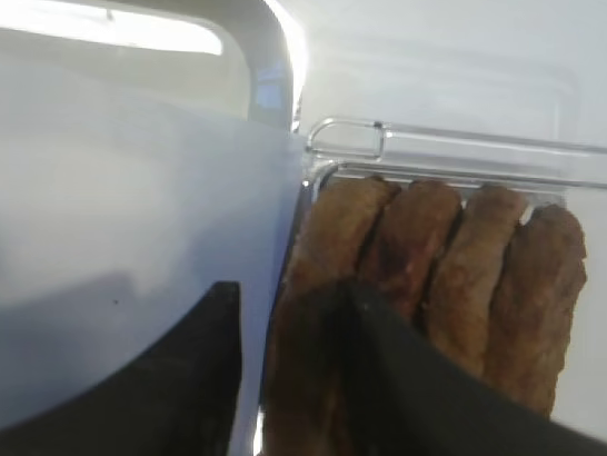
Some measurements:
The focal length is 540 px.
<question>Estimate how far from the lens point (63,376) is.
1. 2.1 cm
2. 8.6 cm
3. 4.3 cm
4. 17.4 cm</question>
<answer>4</answer>
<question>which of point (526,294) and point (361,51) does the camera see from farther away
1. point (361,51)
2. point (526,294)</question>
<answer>1</answer>
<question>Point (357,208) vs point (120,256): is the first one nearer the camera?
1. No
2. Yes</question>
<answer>2</answer>
